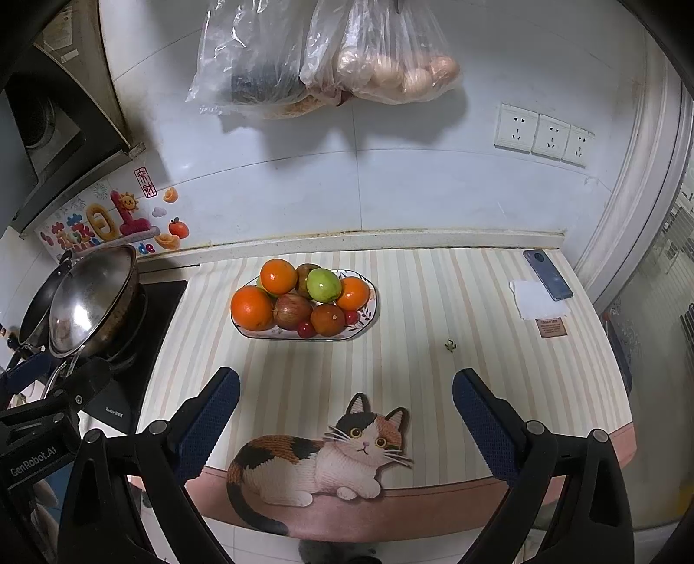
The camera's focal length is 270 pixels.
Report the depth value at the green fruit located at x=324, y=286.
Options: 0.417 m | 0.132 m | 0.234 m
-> 0.417 m
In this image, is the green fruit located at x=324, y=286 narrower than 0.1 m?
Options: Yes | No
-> Yes
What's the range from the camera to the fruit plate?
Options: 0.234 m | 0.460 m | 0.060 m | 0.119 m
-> 0.460 m
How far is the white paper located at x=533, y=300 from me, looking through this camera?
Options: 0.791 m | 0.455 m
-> 0.455 m
